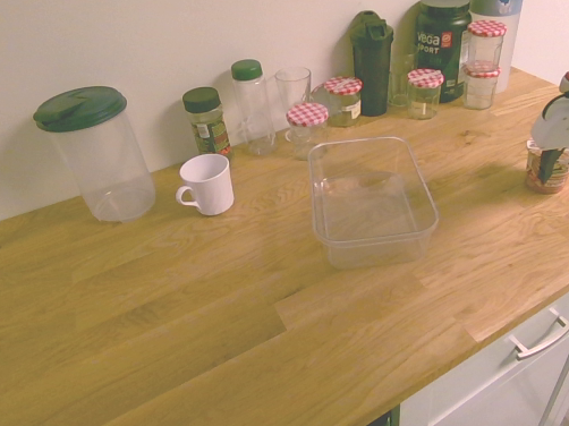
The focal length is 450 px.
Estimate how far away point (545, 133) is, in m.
0.629
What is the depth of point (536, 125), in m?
0.646
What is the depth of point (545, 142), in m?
0.642
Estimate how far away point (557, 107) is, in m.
0.611
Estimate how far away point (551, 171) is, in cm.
71.3
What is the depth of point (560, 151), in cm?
67.6
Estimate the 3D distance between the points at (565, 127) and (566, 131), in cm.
1.1
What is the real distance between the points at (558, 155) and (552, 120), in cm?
9.2
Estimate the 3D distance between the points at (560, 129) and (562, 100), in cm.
4.4
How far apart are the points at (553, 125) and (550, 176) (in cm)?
13.3
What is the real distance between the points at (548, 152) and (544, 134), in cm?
7.6
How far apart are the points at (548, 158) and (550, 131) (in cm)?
8.6
